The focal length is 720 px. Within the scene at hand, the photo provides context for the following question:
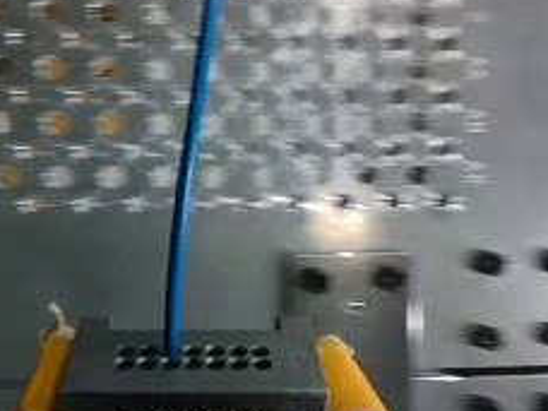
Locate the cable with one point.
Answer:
(191, 126)

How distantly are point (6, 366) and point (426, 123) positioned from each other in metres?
0.187

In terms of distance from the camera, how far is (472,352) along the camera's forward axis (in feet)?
0.997

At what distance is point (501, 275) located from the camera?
30.5 cm

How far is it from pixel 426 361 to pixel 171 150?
0.438 feet

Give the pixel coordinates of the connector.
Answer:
(193, 392)

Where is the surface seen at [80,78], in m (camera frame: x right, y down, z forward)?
(-0.071, -0.047, 0.263)

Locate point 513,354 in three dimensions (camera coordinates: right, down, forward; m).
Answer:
(0.097, 0.061, 0.308)

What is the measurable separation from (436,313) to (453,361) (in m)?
0.022

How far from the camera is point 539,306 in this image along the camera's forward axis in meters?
0.309

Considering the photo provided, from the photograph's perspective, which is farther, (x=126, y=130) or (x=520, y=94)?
(x=520, y=94)

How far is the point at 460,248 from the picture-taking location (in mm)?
300

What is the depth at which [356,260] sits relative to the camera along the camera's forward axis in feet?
0.942

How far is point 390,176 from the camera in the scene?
0.292 meters

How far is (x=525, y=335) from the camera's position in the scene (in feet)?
1.012

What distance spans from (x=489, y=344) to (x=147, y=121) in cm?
16.5

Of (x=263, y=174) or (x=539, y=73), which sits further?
(x=539, y=73)

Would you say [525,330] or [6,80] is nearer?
[6,80]

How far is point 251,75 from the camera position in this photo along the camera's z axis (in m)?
0.278
